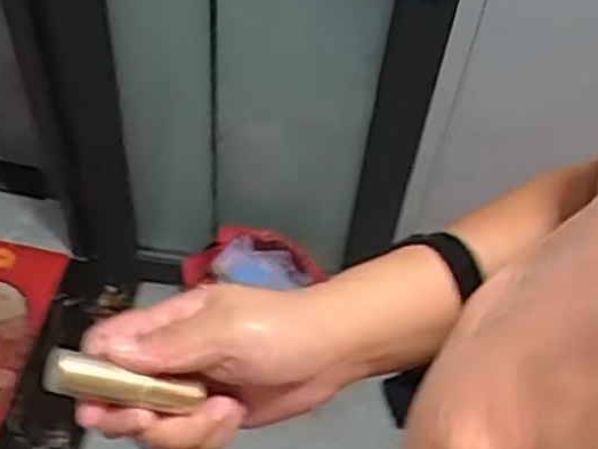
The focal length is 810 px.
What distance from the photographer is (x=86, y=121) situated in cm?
159.5

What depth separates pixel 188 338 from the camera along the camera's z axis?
0.392m

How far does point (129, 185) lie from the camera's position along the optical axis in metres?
1.759

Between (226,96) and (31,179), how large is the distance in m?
0.677

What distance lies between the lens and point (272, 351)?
15.74 inches

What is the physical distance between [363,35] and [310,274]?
0.457 m

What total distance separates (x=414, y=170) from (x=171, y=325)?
122.4 cm

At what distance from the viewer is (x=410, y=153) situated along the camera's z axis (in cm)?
153.7

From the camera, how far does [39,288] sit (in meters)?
1.804

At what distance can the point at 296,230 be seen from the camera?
2.022 meters

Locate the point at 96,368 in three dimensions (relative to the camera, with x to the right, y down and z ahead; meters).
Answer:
(-0.096, 0.068, 0.381)

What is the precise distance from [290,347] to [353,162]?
151.9 centimetres

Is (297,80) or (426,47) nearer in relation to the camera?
(426,47)

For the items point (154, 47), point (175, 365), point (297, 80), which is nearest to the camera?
point (175, 365)

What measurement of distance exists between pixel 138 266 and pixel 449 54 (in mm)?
854

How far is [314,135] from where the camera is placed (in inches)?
70.88

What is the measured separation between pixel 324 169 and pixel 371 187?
1.087 ft

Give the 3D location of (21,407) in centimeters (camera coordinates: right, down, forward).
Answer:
(-55.4, 36.4, 160.5)

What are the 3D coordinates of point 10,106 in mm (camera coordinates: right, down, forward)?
(-662, -270, 1825)

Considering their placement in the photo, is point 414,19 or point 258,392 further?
point 414,19

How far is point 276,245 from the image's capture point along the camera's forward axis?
61.90 inches

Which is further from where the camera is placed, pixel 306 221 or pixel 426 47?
pixel 306 221

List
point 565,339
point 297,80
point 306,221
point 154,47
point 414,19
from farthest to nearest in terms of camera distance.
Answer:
point 306,221
point 297,80
point 154,47
point 414,19
point 565,339
